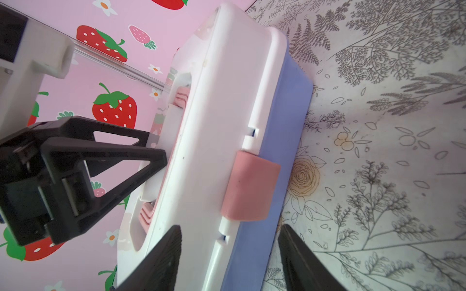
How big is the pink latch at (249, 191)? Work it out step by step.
Physical size: about 4.9 cm
Edge pixels: (242, 221), (259, 157)
Size in the image = sqrt((259 - 242)^2 + (221 - 157)^2) = 66 px
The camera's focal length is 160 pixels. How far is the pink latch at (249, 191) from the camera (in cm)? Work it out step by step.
Depth = focal length * physical size / size in the image = 160 * 4.9 / 66 = 11.9 cm
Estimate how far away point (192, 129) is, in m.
0.11
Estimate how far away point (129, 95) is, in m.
0.76
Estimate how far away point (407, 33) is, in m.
0.13
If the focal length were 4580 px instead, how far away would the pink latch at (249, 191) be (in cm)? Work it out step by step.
Depth = focal length * physical size / size in the image = 4580 * 4.9 / 66 = 340.0 cm
